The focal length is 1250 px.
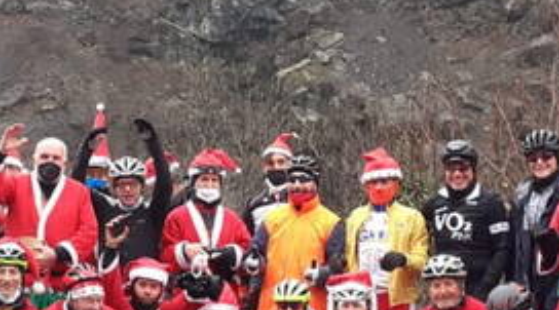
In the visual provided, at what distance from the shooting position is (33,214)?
907 centimetres

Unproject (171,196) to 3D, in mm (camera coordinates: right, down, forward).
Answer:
(-891, 338, 10290)

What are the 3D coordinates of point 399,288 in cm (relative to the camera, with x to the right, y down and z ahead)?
(90, 101, 944)

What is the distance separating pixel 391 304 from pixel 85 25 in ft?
103

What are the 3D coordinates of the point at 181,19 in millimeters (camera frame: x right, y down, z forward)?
(-3038, -4198, 38997)

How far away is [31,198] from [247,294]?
2024 millimetres

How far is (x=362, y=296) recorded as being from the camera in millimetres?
8649

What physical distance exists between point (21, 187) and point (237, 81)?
2726 cm

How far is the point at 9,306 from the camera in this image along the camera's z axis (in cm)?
829

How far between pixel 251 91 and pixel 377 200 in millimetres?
25372

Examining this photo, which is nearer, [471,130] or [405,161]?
[405,161]

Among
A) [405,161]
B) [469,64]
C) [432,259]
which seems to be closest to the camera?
[432,259]

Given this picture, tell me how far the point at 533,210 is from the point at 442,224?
0.65 meters

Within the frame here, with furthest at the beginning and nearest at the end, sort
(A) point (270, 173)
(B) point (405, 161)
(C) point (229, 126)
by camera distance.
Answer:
(C) point (229, 126) → (B) point (405, 161) → (A) point (270, 173)

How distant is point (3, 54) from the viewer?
124ft

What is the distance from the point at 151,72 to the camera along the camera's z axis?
37.8m

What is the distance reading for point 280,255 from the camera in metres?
9.88

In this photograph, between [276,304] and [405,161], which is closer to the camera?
[276,304]

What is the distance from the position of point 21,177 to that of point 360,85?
24.7m

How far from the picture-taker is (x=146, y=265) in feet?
29.5

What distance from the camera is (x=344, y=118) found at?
28518mm

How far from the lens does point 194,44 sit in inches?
1505

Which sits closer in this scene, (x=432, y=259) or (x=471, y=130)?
(x=432, y=259)
